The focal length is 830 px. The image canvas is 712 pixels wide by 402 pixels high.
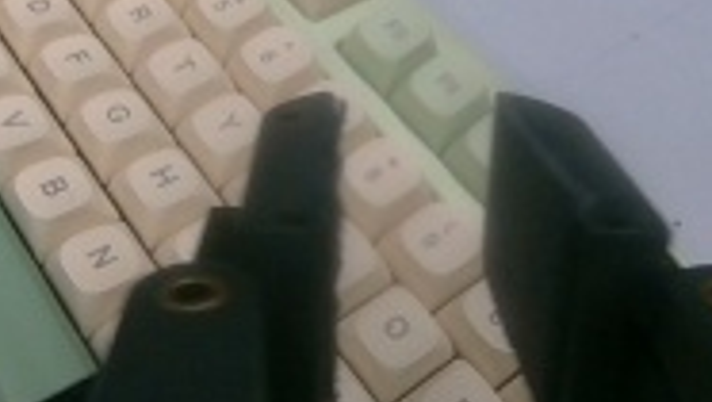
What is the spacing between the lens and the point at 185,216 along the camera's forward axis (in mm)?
166

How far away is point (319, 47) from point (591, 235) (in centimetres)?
13.1

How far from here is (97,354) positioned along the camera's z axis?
15.0 centimetres

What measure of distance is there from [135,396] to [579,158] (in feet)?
0.172

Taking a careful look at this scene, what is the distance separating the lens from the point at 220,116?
7.01 inches

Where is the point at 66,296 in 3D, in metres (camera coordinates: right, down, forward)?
(-0.054, 0.018, 0.155)

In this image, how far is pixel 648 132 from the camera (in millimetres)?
245

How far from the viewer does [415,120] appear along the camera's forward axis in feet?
0.610

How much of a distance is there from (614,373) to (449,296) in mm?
81

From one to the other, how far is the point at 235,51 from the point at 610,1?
5.72 inches

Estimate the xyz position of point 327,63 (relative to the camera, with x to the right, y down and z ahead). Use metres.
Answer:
(-0.007, -0.033, 0.196)

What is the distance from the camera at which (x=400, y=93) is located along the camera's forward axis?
18.8cm

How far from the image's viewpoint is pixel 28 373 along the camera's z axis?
0.143 m

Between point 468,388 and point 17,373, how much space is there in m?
0.079

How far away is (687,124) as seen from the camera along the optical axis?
0.249 metres

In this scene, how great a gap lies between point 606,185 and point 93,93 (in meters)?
0.128

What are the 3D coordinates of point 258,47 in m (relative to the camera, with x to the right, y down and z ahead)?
(-0.022, -0.035, 0.188)

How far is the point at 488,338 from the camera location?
15.7 centimetres
